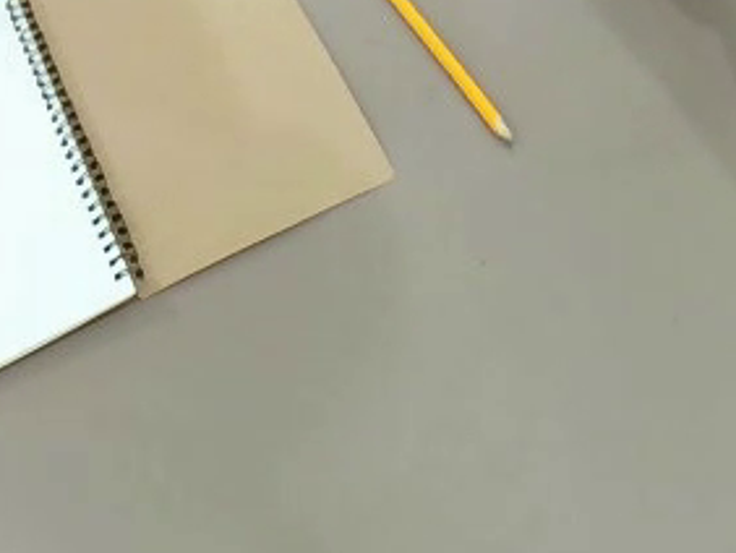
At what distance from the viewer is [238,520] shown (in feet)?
1.39

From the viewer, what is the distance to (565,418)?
17.02 inches

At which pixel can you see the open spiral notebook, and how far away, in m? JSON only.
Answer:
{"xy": [87, 142], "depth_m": 0.476}

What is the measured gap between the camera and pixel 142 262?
45.7 centimetres

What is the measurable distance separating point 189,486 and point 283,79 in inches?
8.33

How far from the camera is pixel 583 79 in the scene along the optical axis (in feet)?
1.58

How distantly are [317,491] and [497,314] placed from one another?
0.12 metres

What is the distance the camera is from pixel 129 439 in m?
0.43

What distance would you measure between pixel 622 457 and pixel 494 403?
0.217 feet

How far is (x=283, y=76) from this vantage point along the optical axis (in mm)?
483

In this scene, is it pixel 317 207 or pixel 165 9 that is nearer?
pixel 317 207

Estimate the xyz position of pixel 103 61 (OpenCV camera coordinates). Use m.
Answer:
(-0.140, -0.119, 0.490)

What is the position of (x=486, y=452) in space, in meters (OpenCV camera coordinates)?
(0.055, 0.080, 0.429)

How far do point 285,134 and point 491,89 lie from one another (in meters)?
0.11

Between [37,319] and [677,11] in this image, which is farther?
[677,11]

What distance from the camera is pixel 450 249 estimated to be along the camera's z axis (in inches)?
17.98

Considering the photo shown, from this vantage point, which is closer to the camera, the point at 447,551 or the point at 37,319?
the point at 447,551

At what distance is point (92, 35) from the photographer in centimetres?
49.5
